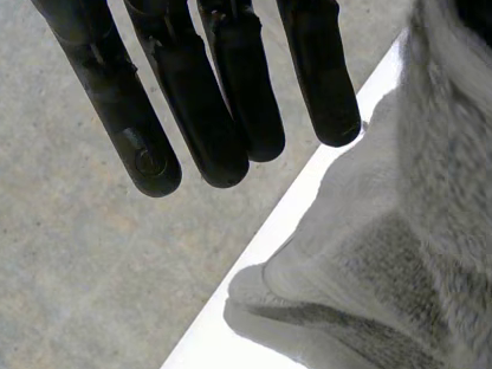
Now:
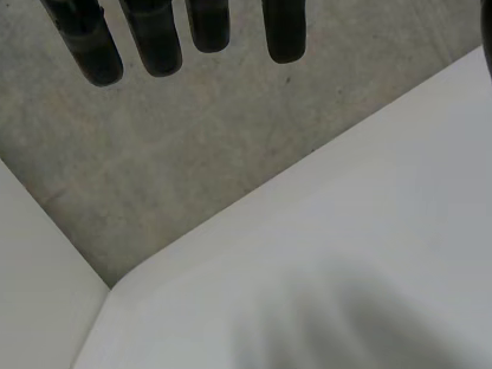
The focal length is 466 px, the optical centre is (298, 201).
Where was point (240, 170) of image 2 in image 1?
[190, 282]
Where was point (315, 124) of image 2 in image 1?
[246, 207]
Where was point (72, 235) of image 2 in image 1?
out of view
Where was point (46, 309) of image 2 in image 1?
out of view
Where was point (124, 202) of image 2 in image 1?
[82, 364]
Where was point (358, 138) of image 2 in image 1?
[291, 206]
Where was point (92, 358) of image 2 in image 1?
out of view
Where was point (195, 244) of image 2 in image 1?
out of view
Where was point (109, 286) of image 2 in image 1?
out of view
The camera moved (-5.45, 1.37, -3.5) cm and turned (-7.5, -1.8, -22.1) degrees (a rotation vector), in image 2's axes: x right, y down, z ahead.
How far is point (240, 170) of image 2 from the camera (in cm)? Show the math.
Match in image 1: (190, 282)
Lens distortion: small
Without the rotation = (190, 282) rotated by (7.5, 1.8, 22.1) degrees = (195, 178)
Parallax in x = 195 − 240 = -45 px
Pixels from centre = 195 − 298 = -103 px
Depth = (focal length × move right − pixels from centre × move ahead) ÷ parallax = (466 × (-5.45) − (-103) × (-3.5)) ÷ (-45) = (-2539.7 − 360.5) ÷ (-45) = -2900.2 ÷ (-45) = 64.4 cm
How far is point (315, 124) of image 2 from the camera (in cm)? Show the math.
Match in image 1: (246, 207)
Lens distortion: small
Without the rotation = (246, 207) rotated by (7.5, 1.8, 22.1) degrees = (273, 130)
Parallax in x = 273 − 315 = -42 px
Pixels from centre = 273 − 298 = -25 px
Depth = (focal length × move right − pixels from centre × move ahead) ÷ parallax = (466 × (-5.45) − (-25) × (-3.5)) ÷ (-42) = (-2539.7 − 87.5) ÷ (-42) = -2627.2 ÷ (-42) = 62.6 cm
